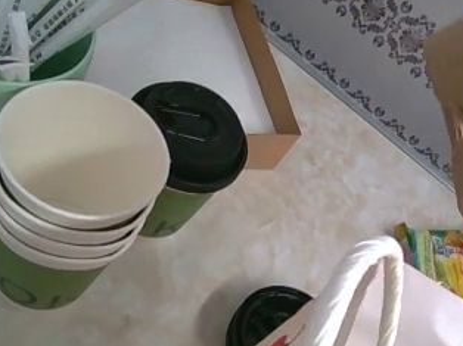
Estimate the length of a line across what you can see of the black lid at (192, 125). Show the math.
True size ≈ 8.1 cm
Endpoints: (175, 83), (219, 189)
Size in the image = sqrt((219 - 175)^2 + (189 - 83)^2) = 115 px
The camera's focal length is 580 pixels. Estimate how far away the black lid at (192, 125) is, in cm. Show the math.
Depth = focal length * true size / size in the image = 580 * 8.1 / 115 = 40.9 cm
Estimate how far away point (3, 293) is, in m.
0.38
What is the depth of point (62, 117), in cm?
31.0
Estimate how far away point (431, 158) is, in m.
0.78
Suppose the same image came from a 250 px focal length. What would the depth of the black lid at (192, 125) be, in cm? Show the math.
Depth = focal length * true size / size in the image = 250 * 8.1 / 115 = 17.6 cm
